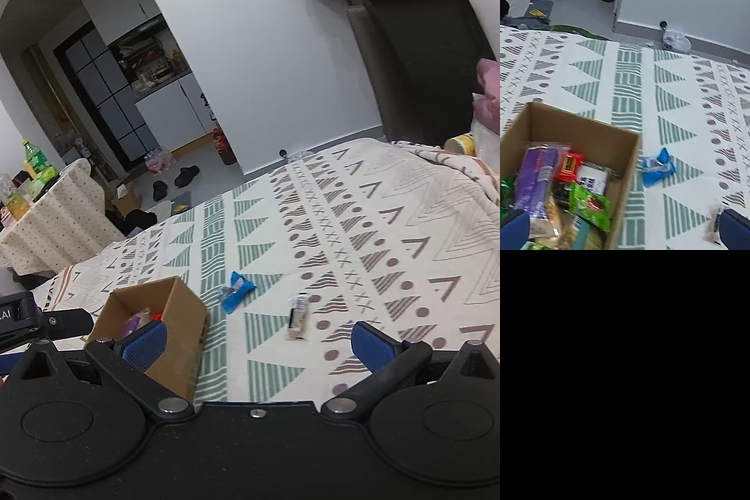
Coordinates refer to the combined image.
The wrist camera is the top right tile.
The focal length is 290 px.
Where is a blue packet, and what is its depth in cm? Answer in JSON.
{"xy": [656, 166], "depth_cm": 41.9}
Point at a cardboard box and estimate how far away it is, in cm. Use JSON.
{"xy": [618, 163], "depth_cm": 39.1}
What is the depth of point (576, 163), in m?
0.373
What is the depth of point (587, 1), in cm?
180.8
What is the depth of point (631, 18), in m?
1.561
